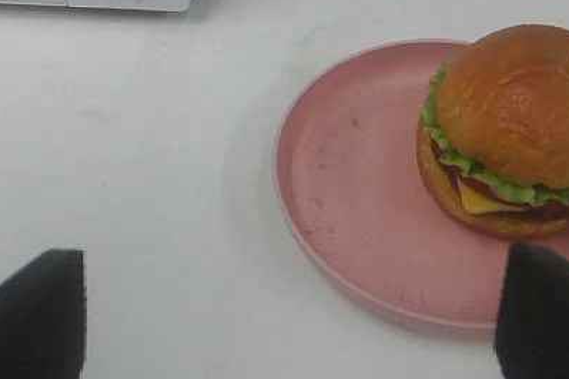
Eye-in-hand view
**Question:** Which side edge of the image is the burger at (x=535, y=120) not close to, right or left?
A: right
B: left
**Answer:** B

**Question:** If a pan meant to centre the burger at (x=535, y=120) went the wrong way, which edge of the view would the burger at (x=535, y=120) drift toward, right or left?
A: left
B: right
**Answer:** B

